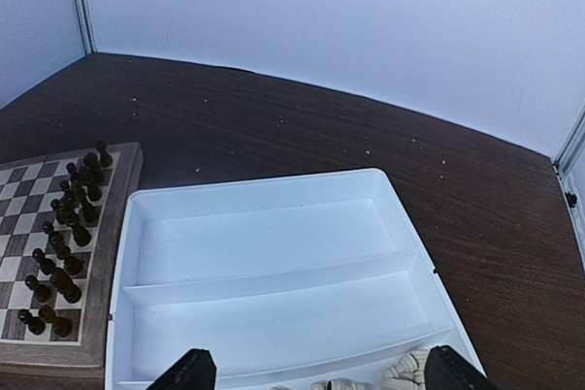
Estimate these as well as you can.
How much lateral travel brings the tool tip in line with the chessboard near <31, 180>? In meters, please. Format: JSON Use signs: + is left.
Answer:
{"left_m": 0.366}
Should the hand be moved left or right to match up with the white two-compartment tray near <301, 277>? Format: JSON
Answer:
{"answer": "left"}
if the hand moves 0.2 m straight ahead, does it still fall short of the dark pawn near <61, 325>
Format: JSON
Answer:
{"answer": false}
